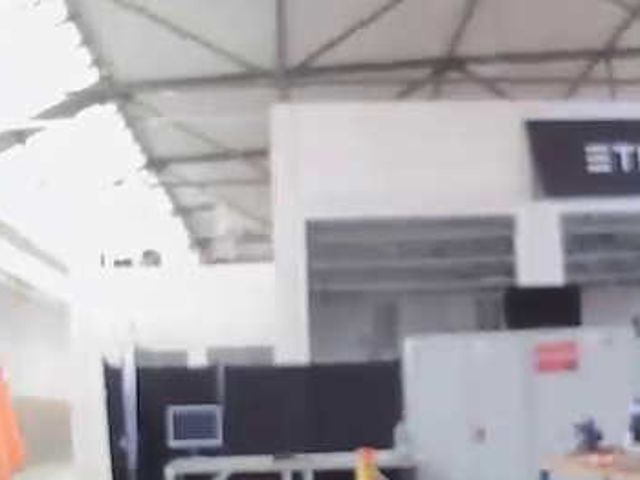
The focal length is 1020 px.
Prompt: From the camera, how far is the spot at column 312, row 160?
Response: 4.59 m.

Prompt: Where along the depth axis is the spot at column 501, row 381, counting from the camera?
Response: 4.27 m.

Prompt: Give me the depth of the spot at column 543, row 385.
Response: 4.25 m.

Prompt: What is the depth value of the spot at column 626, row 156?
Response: 4.42 m.

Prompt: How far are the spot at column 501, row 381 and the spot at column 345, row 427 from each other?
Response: 0.72 m.

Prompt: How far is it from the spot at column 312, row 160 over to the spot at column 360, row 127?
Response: 0.26 m.

